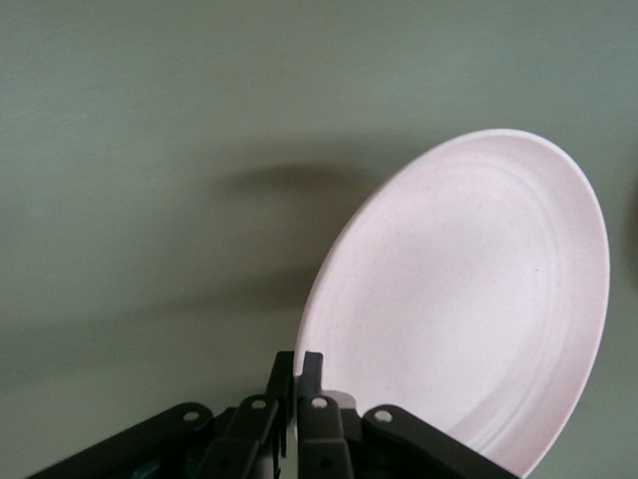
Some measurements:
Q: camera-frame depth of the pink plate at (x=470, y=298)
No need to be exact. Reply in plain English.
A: It's about 19 centimetres away.
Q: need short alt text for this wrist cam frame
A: Black gripper holding a pale pink plate by its edge
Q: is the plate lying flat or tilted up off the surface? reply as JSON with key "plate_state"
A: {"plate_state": "tilted up"}
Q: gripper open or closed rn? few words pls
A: closed, pinching the rim
